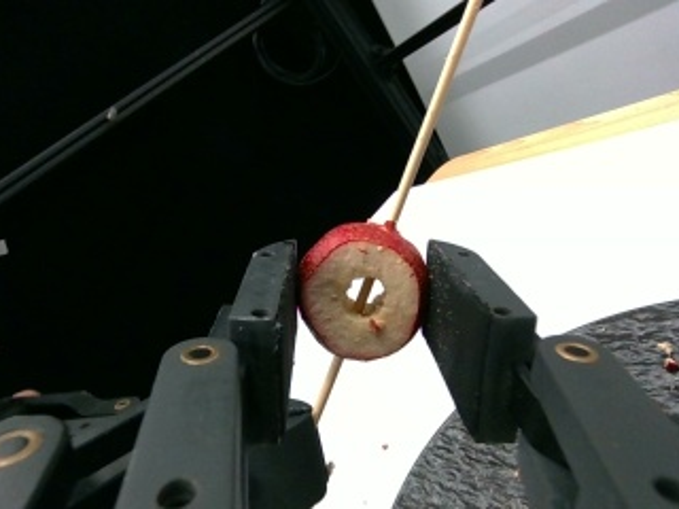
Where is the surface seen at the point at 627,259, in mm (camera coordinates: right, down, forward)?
(155, 3, 253)

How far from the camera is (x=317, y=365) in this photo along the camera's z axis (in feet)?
1.221

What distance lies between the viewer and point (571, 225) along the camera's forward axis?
30.9 cm

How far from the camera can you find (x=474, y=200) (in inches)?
17.32

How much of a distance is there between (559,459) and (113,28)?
1.458 meters

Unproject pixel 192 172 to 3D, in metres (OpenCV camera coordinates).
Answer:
(-0.437, -0.242, 1.348)

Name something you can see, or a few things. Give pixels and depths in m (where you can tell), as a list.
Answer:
- skewer (433,104)
- cored red fruit (334,308): 0.100 m

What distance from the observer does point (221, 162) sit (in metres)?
1.395

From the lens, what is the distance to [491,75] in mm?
1564

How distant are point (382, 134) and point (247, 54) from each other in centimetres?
53.3

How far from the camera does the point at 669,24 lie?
1.183 metres

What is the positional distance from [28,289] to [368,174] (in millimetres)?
1106

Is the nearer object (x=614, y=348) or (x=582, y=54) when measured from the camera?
(x=614, y=348)

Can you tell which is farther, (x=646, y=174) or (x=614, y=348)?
(x=646, y=174)

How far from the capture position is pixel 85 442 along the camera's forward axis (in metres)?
0.060

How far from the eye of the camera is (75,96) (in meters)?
1.164

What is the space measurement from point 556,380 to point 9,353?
1379 millimetres

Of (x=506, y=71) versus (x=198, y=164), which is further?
(x=506, y=71)
